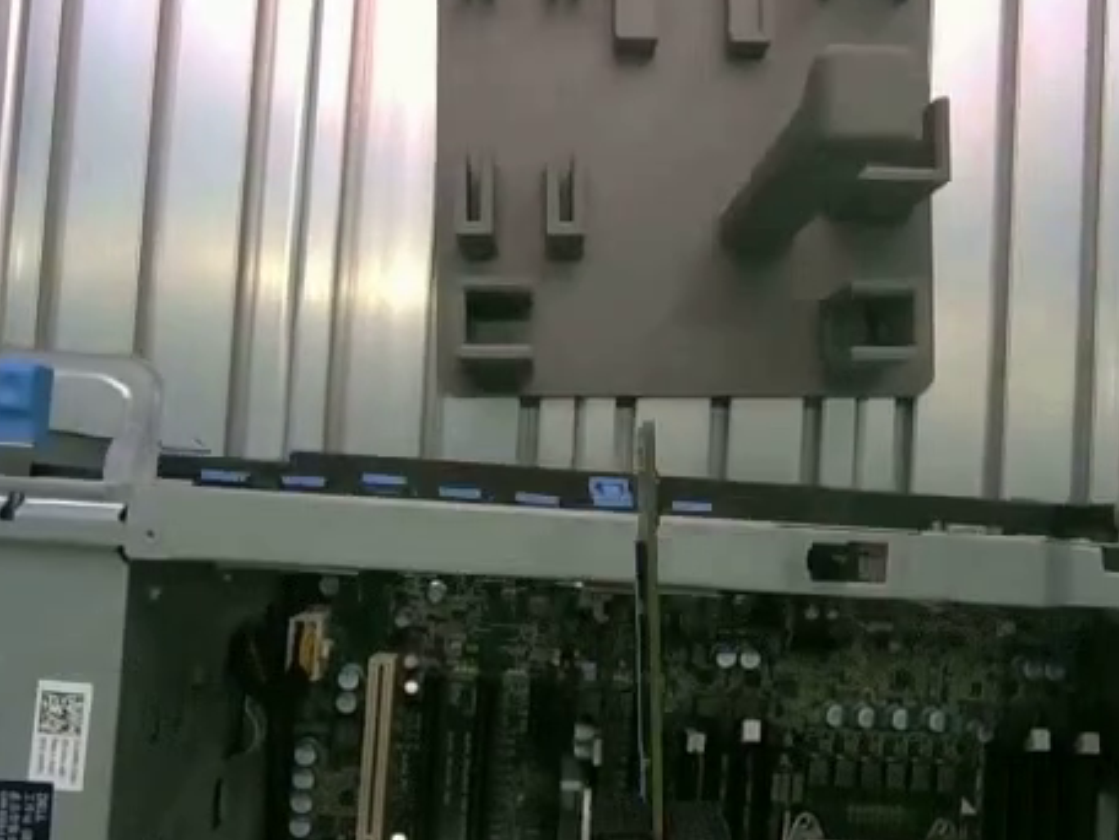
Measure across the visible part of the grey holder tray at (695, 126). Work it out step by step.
True size ≈ 20.1 cm
Edges: (439, 136), (947, 130)
Size in the image = √((947 − 439)² + (136 − 130)²) = 508 px
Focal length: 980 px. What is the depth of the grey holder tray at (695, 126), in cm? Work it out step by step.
Distance from the camera = focal length × true size ÷ size in the image = 980 × 20.1 ÷ 508 = 38.8 cm
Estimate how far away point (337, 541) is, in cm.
22.8
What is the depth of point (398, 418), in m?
0.40
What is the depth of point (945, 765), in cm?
38.3
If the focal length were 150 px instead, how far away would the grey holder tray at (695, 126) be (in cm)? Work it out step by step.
Distance from the camera = focal length × true size ÷ size in the image = 150 × 20.1 ÷ 508 = 5.9 cm
